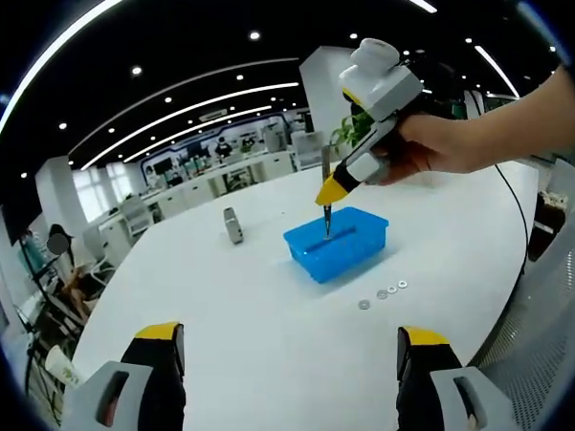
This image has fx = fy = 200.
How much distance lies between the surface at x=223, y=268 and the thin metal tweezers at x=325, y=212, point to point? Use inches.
About 11.1 in
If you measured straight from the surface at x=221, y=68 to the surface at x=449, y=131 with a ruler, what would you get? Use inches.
About 155.0 in
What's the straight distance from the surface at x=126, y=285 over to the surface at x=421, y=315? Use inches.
About 27.8 in
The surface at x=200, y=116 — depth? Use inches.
About 188.4 in
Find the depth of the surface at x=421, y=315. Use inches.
About 7.7 in
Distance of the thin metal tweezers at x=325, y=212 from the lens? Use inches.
About 10.1 in
